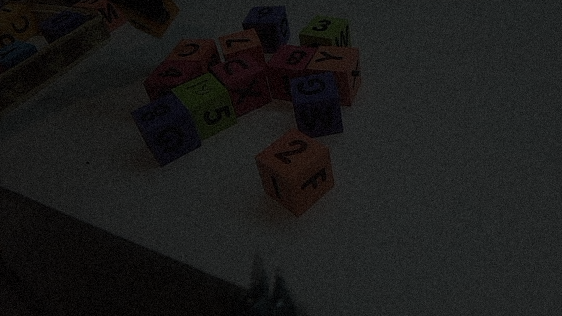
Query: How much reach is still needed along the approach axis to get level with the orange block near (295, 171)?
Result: roughly 10.2 in
